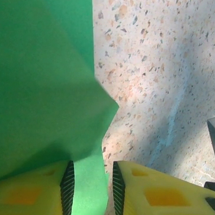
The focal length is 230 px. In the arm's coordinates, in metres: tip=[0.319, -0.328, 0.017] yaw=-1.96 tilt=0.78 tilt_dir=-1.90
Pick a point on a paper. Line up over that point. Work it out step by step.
Paper: at (6, 63)
Spot straight below the gripper: (83, 163)
Gap right in the image ~ -0.026 m
Gap up in the image ~ 0.050 m
Image right, in the arm's axes = (cos(yaw), sin(yaw)) = (cos(-1.96), sin(-1.96)) = (-0.379, -0.925)
Image up, in the arm's axes = (-sin(yaw), cos(yaw)) = (0.925, -0.379)
Move = gap right * image right + gap up * image up = -0.026 * (-0.379, -0.925) + 0.050 * (0.925, -0.379) = (0.056, 0.005) m
Target = tip + move = (0.319, -0.328) + (0.056, 0.005) = (0.375, -0.323) m
Distance to move = sqrt(0.056**2 + 0.005**2) = 0.056 m
Lined up before the move (within 0.02 m)? 0.056 >= 0.02, so no
